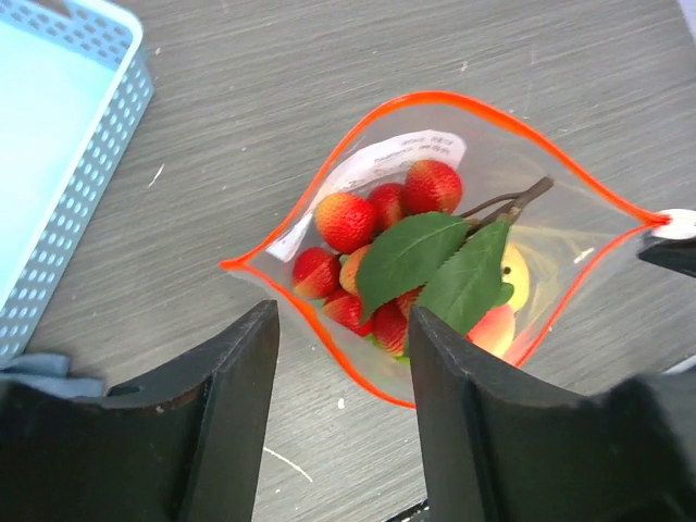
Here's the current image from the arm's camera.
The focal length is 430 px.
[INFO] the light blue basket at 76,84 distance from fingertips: 38.2 cm.
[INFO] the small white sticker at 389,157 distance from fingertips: 12.8 cm.
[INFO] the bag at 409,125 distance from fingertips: 11.6 cm.
